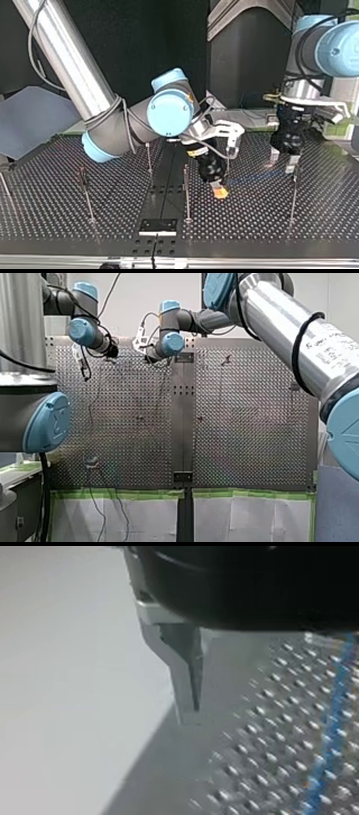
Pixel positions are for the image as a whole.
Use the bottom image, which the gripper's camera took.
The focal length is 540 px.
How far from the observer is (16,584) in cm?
176.6

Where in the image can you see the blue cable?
[327,746]

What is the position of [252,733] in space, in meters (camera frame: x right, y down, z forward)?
(0.051, 0.038, 0.385)

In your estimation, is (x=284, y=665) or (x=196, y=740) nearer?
(x=196, y=740)

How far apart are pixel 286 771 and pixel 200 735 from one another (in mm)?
66

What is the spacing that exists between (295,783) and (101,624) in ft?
4.249

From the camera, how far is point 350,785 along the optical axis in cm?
34.3

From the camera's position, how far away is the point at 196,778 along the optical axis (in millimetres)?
355

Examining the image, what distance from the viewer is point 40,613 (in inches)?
64.43

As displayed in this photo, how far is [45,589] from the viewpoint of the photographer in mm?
1737

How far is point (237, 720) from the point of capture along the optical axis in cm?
39.2

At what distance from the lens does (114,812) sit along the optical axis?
33.9 centimetres

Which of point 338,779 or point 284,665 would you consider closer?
point 338,779

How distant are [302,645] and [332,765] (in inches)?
5.12

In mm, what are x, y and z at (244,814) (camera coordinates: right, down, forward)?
(40, 81, 332)

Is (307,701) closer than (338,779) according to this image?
No

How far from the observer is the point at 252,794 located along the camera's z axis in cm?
34.3

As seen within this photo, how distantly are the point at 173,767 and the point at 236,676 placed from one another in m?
0.101
